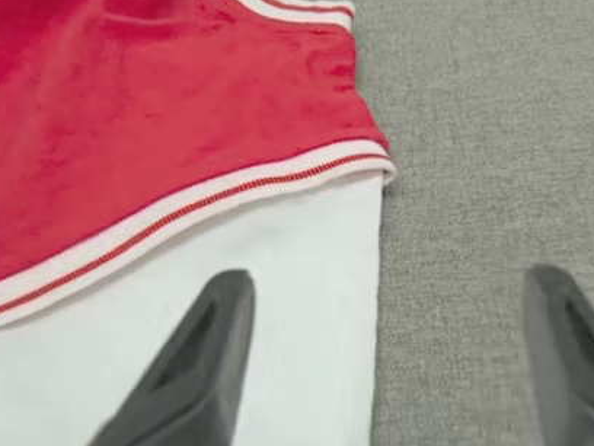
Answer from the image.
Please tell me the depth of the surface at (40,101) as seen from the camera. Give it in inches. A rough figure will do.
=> The surface at (40,101) sits about 9 inches away.
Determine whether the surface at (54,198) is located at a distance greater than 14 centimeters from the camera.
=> Yes.
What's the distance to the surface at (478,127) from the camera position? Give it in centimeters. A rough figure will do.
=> 21 centimeters.
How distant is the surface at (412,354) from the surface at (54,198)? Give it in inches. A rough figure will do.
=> My estimate is 5 inches.
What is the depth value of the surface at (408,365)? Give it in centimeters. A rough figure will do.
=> About 16 centimeters.
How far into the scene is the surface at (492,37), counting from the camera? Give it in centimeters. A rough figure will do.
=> Close to 25 centimeters.
